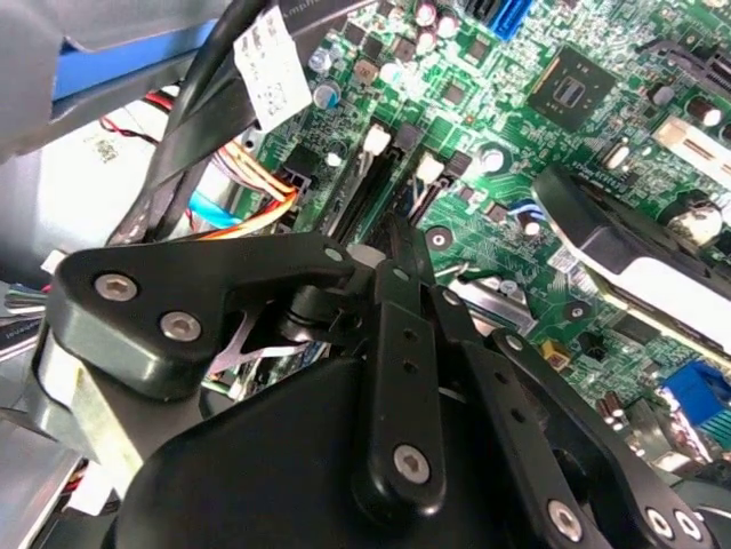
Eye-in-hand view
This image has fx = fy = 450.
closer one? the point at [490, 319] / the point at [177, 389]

The point at [177, 389]

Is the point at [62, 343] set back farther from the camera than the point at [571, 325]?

No

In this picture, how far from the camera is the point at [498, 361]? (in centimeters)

About 10 cm

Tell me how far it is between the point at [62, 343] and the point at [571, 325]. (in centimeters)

About 20 cm

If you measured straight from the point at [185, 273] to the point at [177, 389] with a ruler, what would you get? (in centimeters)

About 2 cm

